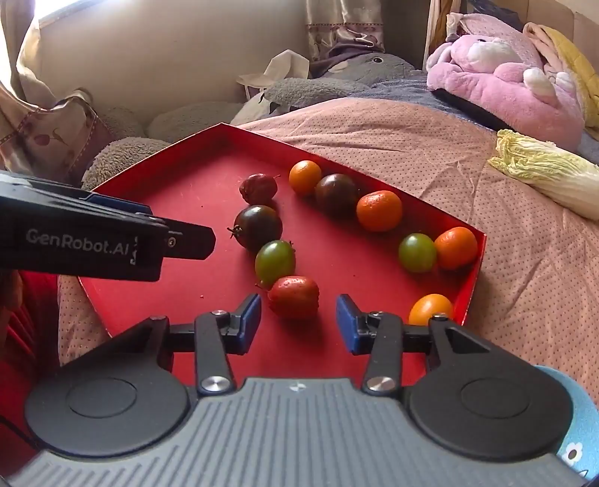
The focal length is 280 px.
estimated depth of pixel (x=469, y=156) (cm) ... 33
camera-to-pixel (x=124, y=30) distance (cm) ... 70
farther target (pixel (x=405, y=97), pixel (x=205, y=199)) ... pixel (x=405, y=97)
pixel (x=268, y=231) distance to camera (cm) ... 21
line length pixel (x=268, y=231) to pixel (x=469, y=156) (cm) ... 31
